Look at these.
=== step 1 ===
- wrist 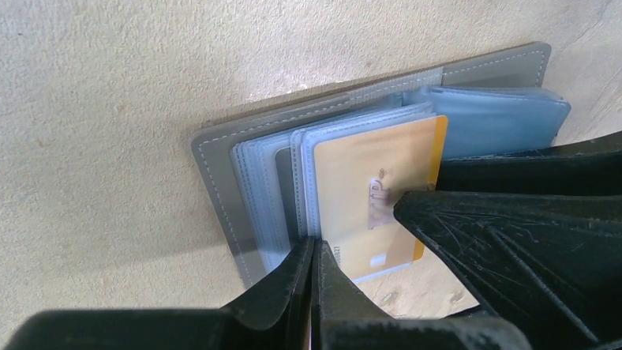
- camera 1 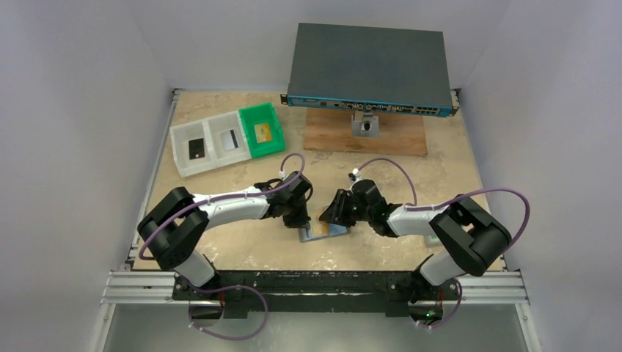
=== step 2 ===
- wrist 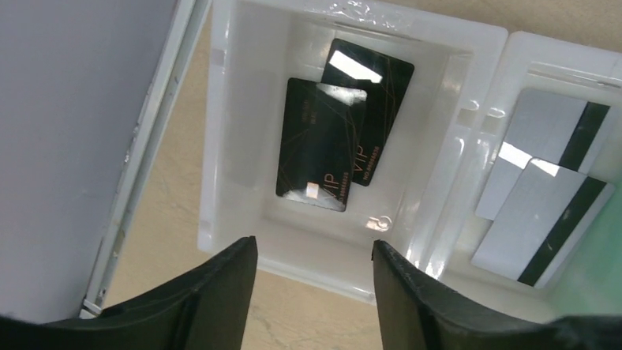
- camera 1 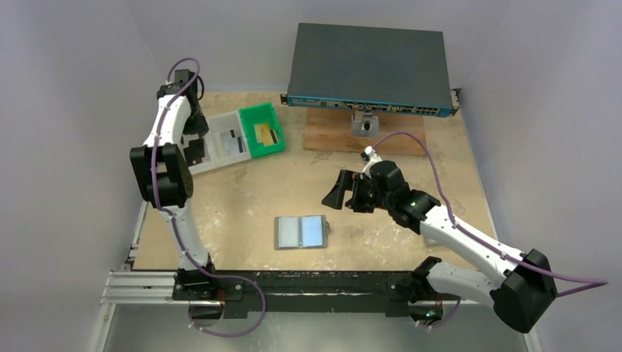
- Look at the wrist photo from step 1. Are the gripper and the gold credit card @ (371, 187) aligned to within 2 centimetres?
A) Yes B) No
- B) No
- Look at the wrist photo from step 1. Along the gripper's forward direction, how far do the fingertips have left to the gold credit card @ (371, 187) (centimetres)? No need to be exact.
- 1 centimetre.
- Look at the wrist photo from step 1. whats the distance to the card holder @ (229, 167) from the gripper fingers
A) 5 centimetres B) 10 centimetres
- A) 5 centimetres
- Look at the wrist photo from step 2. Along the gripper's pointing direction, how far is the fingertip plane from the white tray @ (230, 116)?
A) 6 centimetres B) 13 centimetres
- A) 6 centimetres
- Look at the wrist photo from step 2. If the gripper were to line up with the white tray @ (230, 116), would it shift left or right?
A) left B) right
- A) left
